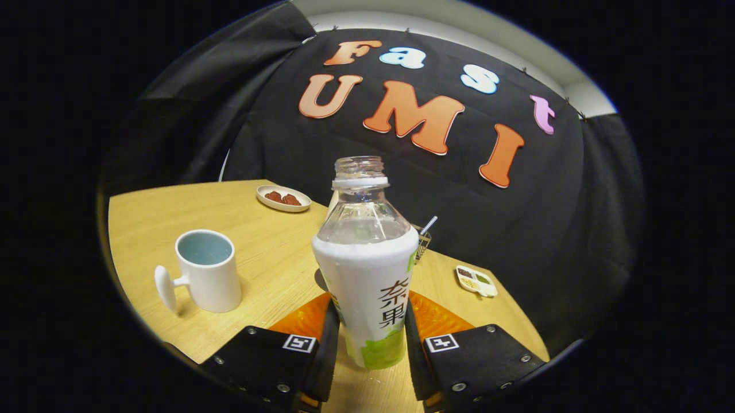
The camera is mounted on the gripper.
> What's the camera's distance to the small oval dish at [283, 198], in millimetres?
556 millimeters
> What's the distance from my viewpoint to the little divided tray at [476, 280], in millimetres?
470 millimeters
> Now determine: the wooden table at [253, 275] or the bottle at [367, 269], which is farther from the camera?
The wooden table
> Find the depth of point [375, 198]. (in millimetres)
97 millimeters
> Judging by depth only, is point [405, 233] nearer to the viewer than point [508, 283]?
Yes
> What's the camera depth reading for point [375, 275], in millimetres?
83 millimeters
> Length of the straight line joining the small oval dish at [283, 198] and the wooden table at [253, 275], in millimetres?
376 millimeters
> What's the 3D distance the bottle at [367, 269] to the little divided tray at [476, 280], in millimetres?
536 millimeters
